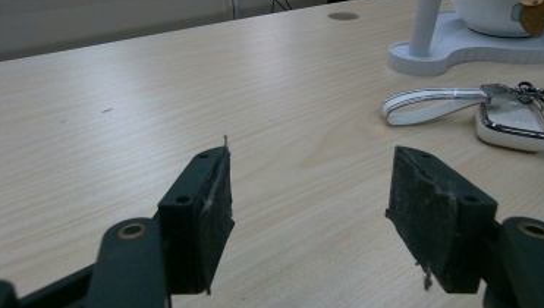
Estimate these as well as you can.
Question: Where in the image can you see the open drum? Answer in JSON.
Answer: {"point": null}

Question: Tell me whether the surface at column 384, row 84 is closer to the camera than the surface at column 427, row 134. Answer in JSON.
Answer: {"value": false}

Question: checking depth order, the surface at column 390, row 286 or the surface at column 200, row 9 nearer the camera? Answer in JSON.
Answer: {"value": "surface at column 390, row 286"}

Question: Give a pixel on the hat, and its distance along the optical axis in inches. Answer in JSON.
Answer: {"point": null, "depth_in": null}

